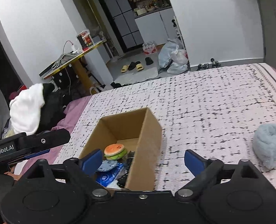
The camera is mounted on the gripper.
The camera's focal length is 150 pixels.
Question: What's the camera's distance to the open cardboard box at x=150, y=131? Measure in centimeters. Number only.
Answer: 29.9

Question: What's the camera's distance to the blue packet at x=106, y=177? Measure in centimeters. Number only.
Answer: 30.1

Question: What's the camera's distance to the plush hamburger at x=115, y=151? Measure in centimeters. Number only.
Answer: 33.5

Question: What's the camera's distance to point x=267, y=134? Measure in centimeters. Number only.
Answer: 19.3

